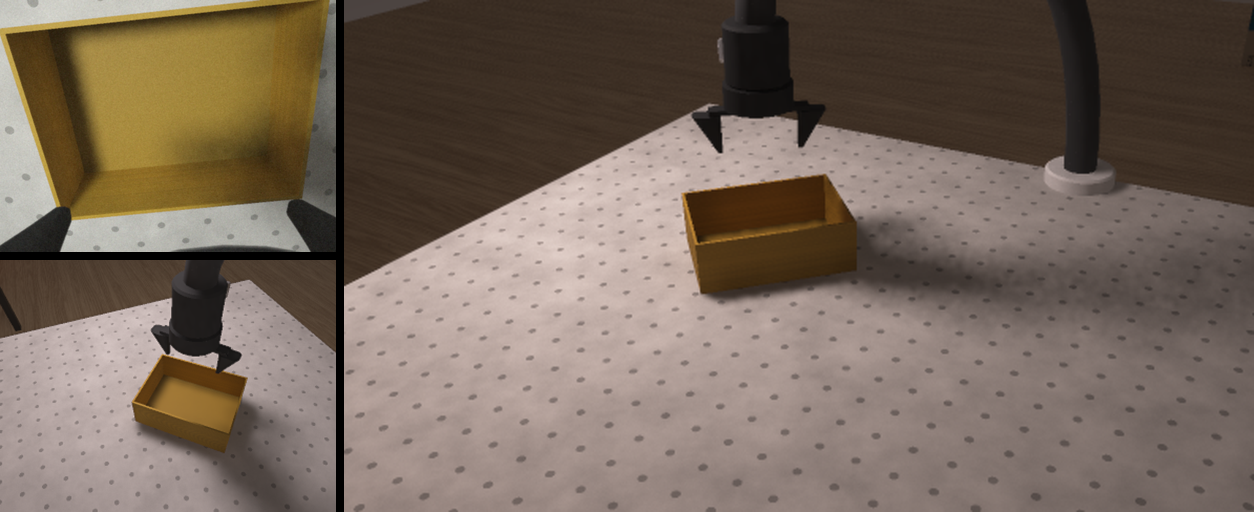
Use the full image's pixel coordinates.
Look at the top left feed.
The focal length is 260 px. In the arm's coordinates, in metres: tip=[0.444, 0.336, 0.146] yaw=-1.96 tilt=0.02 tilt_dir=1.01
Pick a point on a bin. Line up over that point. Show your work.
Bin: pixel (172, 105)
Spot straight below the gripper: (167, 103)
Gap right in the image: about 0.004 m
Gap up in the image: about -0.002 m
Image right, in the arm's axes = (cos(yaw), sin(yaw)) = (cos(-1.96), sin(-1.96)) = (-0.379, -0.925)
Image up, in the arm's axes = (-sin(yaw), cos(yaw)) = (0.925, -0.379)
Move = gap right * image right + gap up * image up = 0.004 * (-0.379, -0.925) + (-0.002) * (0.925, -0.379) = (-0.003, -0.003) m
Target = tip + move = (0.444, 0.336) + (-0.003, -0.003) = (0.441, 0.333) m
Distance to move = sqrt((-0.003)^2 + (-0.003)^2) = 0.004 m
Already lined up (within 0.02 m)? 0.004 < 0.02, so yes
